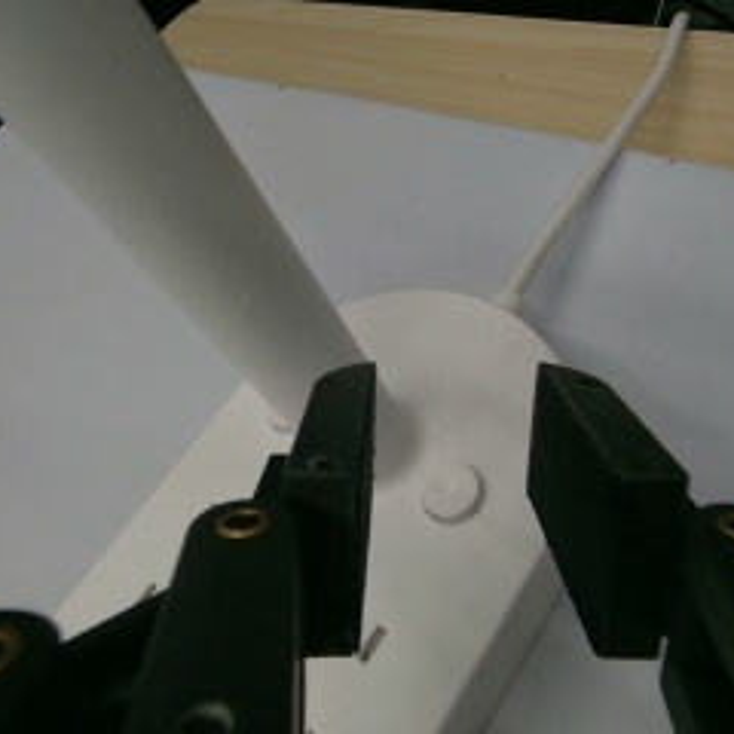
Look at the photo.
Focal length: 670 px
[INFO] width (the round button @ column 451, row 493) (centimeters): 1.3
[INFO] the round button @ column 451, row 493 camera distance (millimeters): 148
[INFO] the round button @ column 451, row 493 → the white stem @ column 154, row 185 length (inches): 3.6
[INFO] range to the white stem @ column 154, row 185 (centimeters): 8.6
